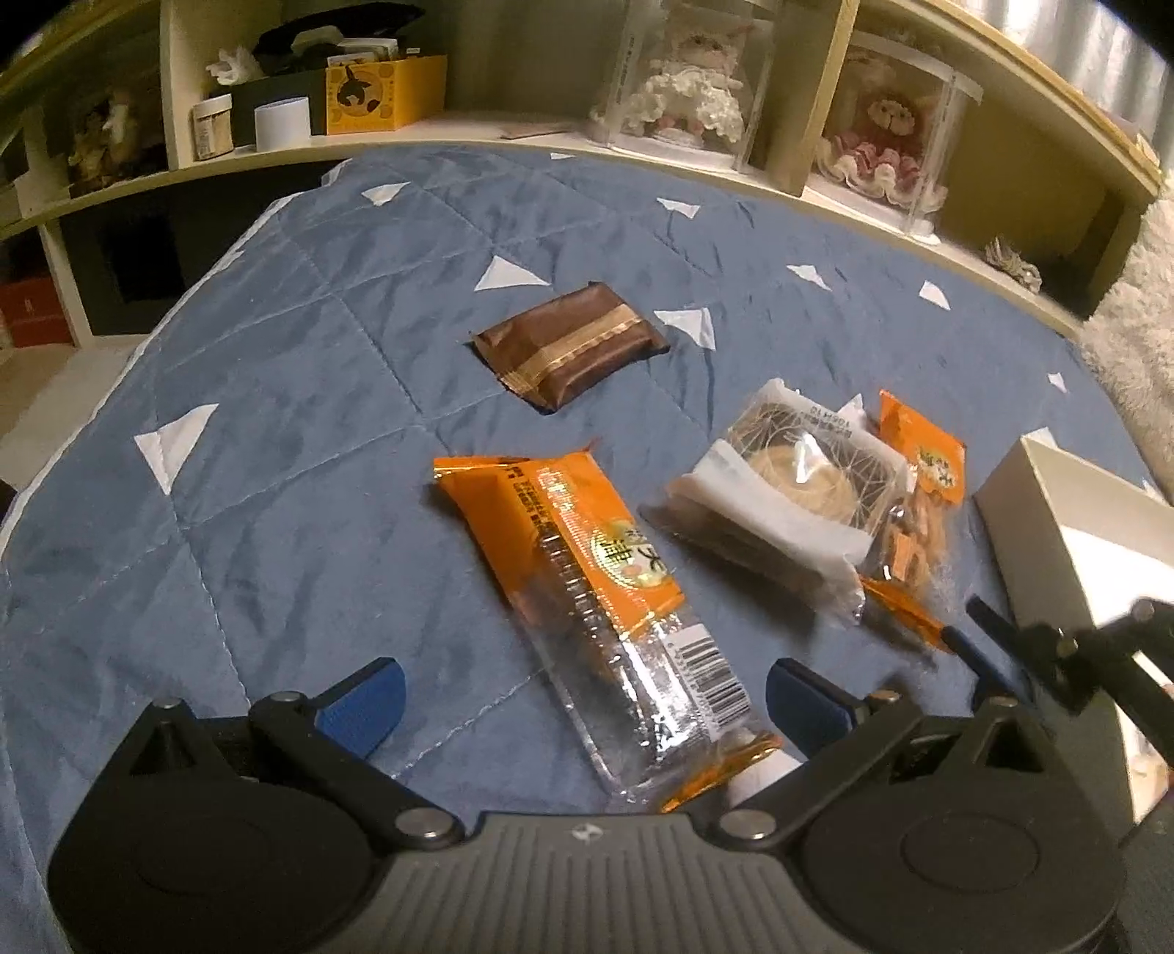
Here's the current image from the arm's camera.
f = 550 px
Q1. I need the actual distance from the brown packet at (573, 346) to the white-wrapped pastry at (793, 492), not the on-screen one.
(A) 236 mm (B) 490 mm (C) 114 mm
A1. C

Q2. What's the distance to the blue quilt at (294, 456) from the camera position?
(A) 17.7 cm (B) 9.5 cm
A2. A

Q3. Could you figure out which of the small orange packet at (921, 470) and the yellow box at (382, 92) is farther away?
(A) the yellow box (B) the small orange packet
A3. A

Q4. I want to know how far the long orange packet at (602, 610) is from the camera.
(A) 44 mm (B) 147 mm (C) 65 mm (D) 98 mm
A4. B

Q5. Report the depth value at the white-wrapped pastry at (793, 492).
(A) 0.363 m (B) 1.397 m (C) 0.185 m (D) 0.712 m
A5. C

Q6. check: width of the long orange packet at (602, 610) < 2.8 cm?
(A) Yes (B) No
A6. B

